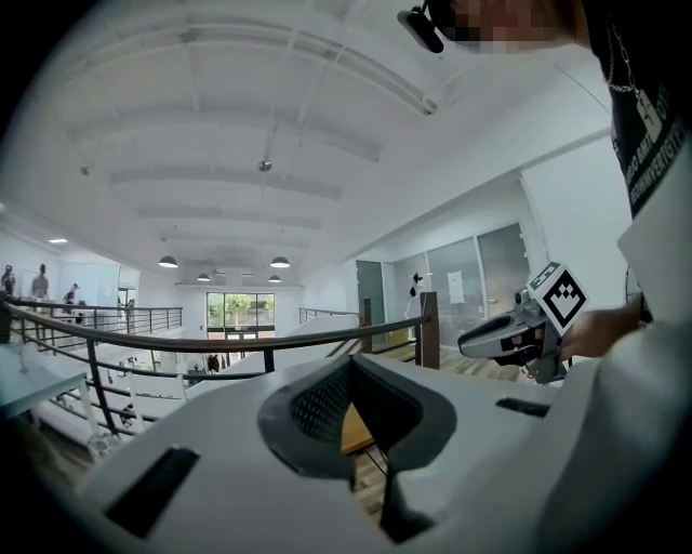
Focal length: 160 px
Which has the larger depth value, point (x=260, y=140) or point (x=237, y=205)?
point (x=237, y=205)

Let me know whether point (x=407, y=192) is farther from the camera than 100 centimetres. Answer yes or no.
Yes

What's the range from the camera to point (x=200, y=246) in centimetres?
496

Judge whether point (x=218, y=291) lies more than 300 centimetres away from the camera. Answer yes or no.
Yes

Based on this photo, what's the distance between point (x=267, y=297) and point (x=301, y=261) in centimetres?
208

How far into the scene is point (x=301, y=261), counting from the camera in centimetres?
697

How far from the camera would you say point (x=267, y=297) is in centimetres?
639

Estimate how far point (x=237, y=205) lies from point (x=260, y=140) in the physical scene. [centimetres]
220

